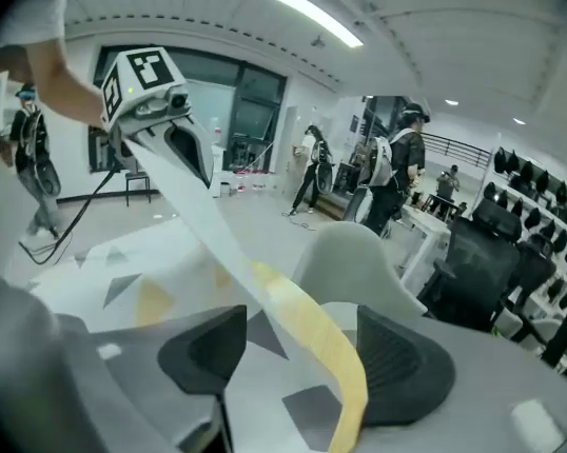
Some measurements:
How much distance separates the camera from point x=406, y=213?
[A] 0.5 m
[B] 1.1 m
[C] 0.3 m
[B]
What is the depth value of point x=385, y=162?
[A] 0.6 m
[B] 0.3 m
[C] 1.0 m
[C]
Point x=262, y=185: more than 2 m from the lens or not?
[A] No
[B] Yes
[B]
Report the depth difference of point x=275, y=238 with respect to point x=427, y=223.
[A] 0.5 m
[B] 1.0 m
[B]
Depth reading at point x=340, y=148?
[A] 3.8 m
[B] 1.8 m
[A]
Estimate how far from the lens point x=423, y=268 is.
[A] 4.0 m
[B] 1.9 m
[B]
